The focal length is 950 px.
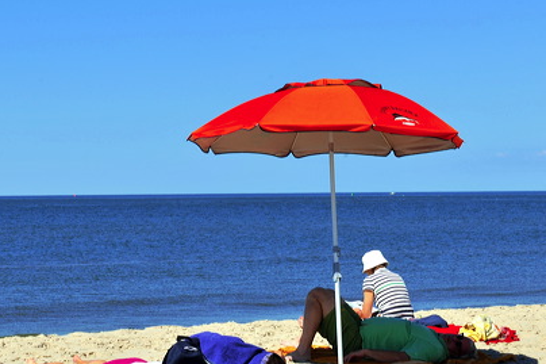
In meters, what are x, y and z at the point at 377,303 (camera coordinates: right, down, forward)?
(1.01, 1.18, 9.43)

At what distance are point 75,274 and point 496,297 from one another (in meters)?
13.5

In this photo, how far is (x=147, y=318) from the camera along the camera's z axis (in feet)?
58.9

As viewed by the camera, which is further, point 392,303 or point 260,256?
point 260,256

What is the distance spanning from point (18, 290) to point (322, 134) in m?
17.0

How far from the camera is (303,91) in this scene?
7.84m

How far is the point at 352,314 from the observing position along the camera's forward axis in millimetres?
8674

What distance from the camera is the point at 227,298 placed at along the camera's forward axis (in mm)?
21719

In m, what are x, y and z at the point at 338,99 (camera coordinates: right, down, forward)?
(0.53, -0.66, 7.69)

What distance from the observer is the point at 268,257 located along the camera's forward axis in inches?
1467

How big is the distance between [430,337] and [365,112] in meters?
2.54

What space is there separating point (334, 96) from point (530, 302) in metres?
13.9

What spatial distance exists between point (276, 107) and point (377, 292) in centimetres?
255

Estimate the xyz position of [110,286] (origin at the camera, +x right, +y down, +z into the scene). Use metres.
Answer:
(-4.37, 2.79, 25.57)

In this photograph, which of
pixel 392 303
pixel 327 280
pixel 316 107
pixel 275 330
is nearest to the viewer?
pixel 316 107

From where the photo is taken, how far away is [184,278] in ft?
91.8

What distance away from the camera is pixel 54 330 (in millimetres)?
16264

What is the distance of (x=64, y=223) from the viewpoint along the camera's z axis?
76052 millimetres

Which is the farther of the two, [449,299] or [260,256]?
[260,256]

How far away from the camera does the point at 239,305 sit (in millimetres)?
20198

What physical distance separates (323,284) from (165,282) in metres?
4.57

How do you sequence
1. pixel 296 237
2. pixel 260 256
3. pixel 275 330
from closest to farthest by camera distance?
pixel 275 330
pixel 260 256
pixel 296 237

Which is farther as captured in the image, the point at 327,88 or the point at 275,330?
the point at 275,330
